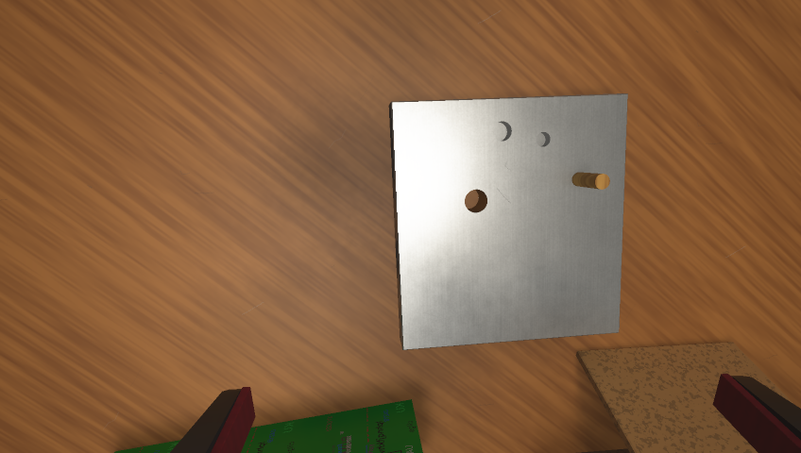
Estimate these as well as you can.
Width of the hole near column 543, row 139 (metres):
0.006 metres
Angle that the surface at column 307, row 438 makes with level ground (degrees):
90 deg
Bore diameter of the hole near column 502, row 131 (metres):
0.008 metres
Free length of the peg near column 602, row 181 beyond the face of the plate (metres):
0.018 metres
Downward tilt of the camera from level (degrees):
80 deg
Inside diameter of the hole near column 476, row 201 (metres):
0.010 metres
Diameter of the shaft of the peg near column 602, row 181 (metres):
0.006 metres
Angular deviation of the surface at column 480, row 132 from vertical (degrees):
90 deg
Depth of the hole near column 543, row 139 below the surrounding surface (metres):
0.005 metres
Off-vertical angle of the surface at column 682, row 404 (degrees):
22 deg
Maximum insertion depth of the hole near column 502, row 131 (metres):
0.006 metres
